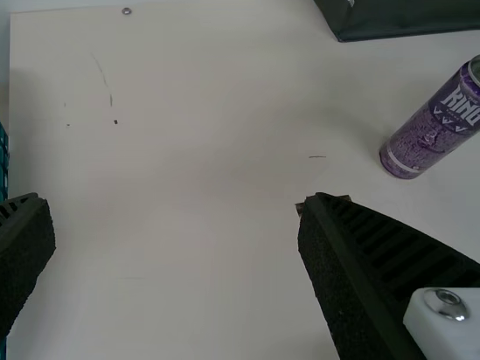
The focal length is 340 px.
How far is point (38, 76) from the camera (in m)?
0.450
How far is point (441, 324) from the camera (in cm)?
6.0
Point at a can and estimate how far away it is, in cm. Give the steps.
Pixel: (434, 131)
Opposite edges: (424, 104), (462, 142)
Span in pixels = sqrt((462 - 424)**2 + (142 - 104)**2) = 54 px
Physical span ~ 5.3 cm
Depth = focal length * physical span / span in pixels = 340 * 5.3 / 54 = 33.4 cm
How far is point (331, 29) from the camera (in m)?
0.536
